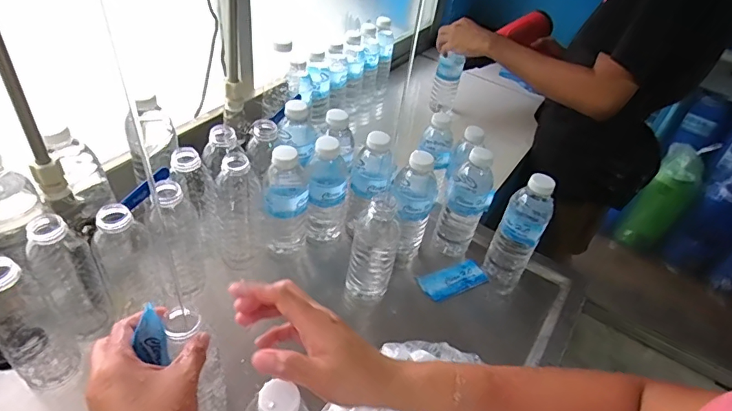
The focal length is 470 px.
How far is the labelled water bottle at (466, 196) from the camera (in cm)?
68.1
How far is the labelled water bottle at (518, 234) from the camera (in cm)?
64.7
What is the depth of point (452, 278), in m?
0.68
